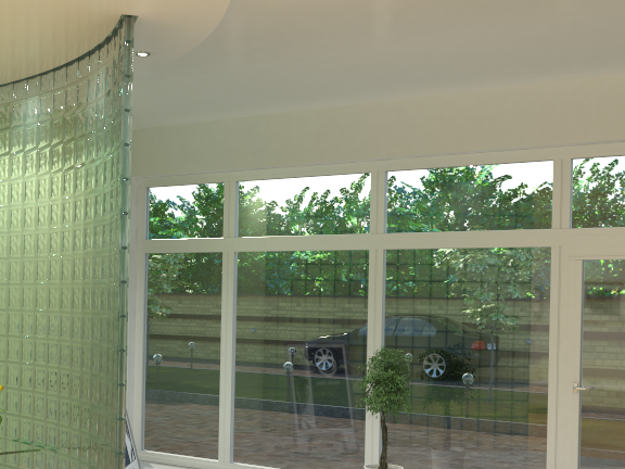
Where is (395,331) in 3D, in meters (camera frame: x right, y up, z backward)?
(0.74, -0.87, -8.60)

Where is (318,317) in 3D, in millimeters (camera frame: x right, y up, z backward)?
(55, -779, -9013)

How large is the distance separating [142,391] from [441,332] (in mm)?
3453

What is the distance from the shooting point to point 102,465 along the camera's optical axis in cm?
588

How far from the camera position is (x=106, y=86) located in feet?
20.1

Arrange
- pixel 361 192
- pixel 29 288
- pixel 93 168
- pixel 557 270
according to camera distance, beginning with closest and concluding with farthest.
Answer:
pixel 93 168 → pixel 29 288 → pixel 557 270 → pixel 361 192

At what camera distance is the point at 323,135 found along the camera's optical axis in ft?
29.4

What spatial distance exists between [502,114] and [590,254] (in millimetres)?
1347

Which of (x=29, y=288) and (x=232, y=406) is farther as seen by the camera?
(x=232, y=406)

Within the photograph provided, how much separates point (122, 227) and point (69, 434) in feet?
5.84

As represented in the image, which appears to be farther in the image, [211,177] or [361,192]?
[211,177]

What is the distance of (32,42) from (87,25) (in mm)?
601

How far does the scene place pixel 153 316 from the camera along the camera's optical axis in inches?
395

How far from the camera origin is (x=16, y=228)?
7216mm

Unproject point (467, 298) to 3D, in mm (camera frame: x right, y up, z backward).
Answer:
(1309, -544, -8277)

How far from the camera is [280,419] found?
9144mm

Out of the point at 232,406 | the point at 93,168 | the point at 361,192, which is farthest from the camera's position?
the point at 232,406

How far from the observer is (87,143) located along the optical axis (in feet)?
21.2

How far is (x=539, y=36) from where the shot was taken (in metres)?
6.62

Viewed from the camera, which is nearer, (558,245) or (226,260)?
(558,245)

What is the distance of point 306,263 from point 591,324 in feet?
8.80

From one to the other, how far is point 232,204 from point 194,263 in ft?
2.46

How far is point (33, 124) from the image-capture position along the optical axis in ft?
23.4
